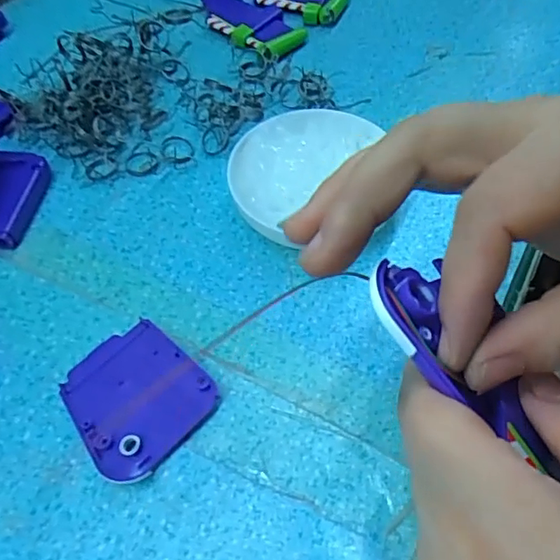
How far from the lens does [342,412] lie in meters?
0.23

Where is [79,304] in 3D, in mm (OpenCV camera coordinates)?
(-93, 12, 267)

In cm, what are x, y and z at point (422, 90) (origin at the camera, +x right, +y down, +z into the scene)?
(9.4, -12.4, 34.2)

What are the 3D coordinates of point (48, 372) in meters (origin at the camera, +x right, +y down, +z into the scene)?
(-0.100, 0.041, 0.249)

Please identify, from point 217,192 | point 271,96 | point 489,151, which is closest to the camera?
point 489,151

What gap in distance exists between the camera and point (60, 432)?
0.23m

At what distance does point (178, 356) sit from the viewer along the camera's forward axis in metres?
0.24

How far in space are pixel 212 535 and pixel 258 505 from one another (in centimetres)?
1.9

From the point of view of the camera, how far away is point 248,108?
1.081 feet

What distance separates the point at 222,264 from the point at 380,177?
150 mm

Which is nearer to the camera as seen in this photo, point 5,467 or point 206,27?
point 5,467

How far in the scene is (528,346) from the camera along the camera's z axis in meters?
0.13

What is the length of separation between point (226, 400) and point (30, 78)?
24.9cm

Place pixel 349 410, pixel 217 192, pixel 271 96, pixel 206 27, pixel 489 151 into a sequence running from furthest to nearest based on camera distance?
pixel 206 27 > pixel 271 96 > pixel 217 192 > pixel 349 410 > pixel 489 151

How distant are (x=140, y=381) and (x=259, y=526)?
79 mm

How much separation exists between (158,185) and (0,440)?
0.15 meters

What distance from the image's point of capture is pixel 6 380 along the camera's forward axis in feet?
0.81

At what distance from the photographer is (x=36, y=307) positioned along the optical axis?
268 mm

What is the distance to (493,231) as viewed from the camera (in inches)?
4.85

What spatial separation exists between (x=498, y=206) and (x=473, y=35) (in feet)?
1.02

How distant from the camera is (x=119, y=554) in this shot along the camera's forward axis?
0.20m

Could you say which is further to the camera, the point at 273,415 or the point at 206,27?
the point at 206,27

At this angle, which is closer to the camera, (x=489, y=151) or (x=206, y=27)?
(x=489, y=151)
